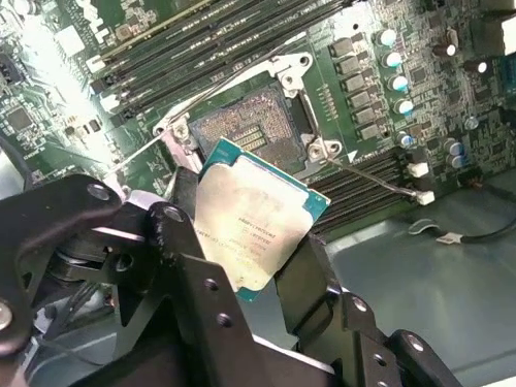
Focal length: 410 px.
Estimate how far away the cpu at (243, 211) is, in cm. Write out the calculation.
Real span ≈ 4.5 cm
Edge pixels: (199, 172), (291, 253)
Span in the image = sqrt((291 - 199)^2 + (253 - 172)^2) = 123 px
Distance = focal length * real span / span in the image = 410 * 4.5 / 123 = 15.0 cm
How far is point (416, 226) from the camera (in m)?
0.264
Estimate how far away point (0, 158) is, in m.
0.276
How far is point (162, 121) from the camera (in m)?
0.250
